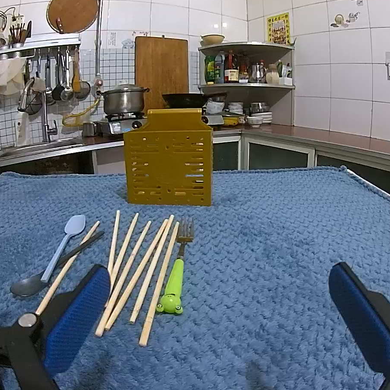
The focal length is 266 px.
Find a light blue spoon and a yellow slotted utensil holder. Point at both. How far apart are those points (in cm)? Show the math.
Light blue spoon: pixel (63, 247), depth ≈ 29.0 cm
Yellow slotted utensil holder: pixel (169, 158), depth ≈ 43.8 cm
Offset across the image ≈ 17.0 cm
Depth offset = 43.8 - 29.0 = 14.8 cm
Total distance = √(offset across the image² + depth offset²) = √(17.0² + 14.8²) = 22.5 cm
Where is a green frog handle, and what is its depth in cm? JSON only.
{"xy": [174, 279], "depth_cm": 25.3}
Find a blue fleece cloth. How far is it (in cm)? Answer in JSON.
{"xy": [303, 248], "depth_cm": 32.2}
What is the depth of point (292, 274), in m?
0.272
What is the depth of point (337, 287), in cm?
9.5
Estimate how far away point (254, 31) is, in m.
2.089
